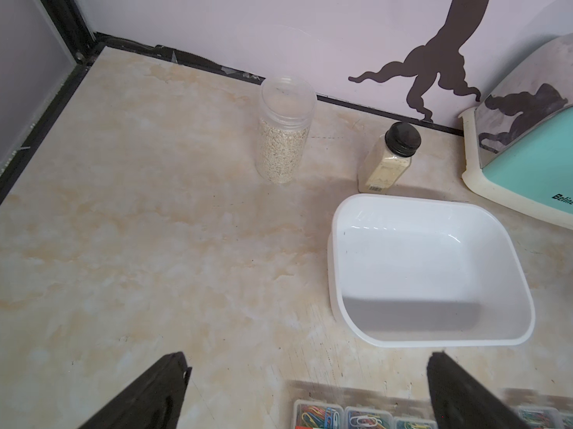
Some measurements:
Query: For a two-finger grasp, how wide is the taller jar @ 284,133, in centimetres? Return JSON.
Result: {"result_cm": 5.9}
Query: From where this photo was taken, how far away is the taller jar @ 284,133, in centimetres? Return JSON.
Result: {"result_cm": 29.1}
